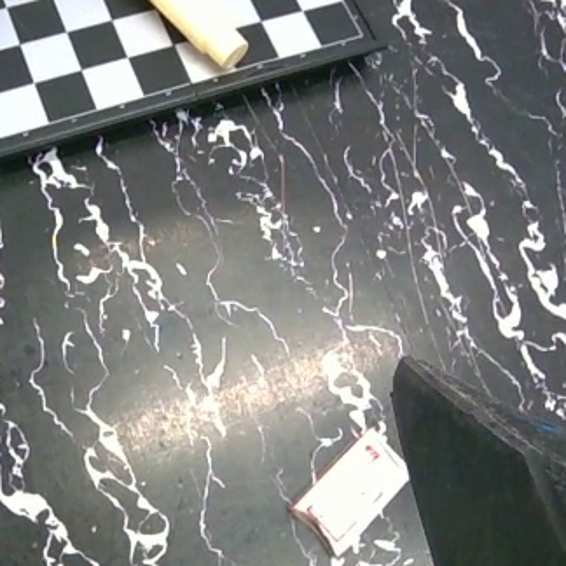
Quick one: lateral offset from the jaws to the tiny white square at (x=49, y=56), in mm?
110 mm to the left

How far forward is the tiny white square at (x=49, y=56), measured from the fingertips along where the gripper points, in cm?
Approx. 37 cm

